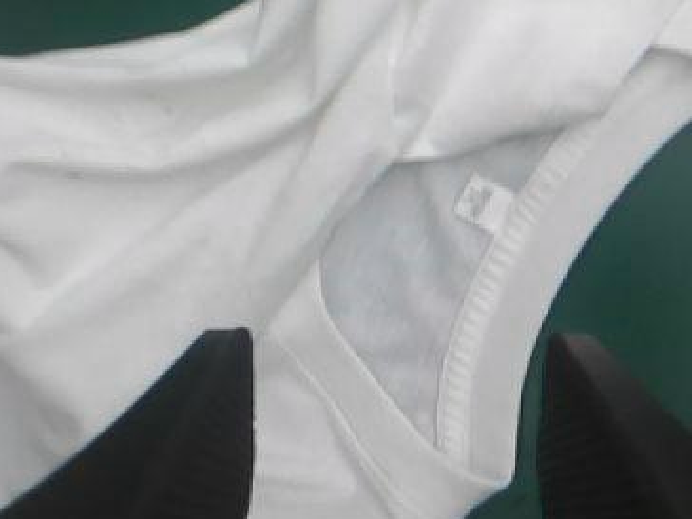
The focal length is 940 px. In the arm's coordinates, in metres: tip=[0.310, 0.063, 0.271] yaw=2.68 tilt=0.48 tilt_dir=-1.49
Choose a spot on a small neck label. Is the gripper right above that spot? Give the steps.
Small neck label: at (483, 198)
Going straight down, the gripper lands at: (535, 282)
Offset right in the picture ≈ -0.017 m
Offset up in the picture ≈ 0.027 m
Picture right, in the arm's axes = (cos(yaw), sin(yaw)) = (cos(2.68), sin(2.68)) = (-0.895, 0.445)
Picture up, in the arm's axes = (-sin(yaw), cos(yaw)) = (-0.445, -0.895)
Move = offset right × picture right + offset up × picture up = -0.017 × (-0.895, 0.445) + 0.027 × (-0.445, -0.895) = (0.003, -0.032) m
New position = tip + move = (0.310, 0.063) + (0.003, -0.032) = (0.313, 0.031) m
Length of the move = √(0.003² + (-0.032)²) = 0.032 m
Lined up (within 0.02 m)? 0.032 ≥ 0.02, so no
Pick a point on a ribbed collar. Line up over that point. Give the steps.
Ribbed collar: at (512, 299)
Going straight down, the gripper lands at: (535, 282)
Offset right in the picture ≈ -0.008 m
Offset up in the picture ≈ -0.005 m
Picture right, in the arm's axes = (cos(yaw), sin(yaw)) = (cos(2.68), sin(2.68)) = (-0.895, 0.445)
Picture up, in the arm's axes = (-sin(yaw), cos(yaw)) = (-0.445, -0.895)
Move = offset right × picture right + offset up × picture up = -0.008 × (-0.895, 0.445) + (-0.005) × (-0.445, -0.895) = (0.009, 0.001) m
New position = tip + move = (0.310, 0.063) + (0.009, 0.001) = (0.319, 0.064) m
Length of the move = √(0.009² + 0.001²) = 0.009 m
Already lined up (within 0.02 m)? 0.009 < 0.02, so yes
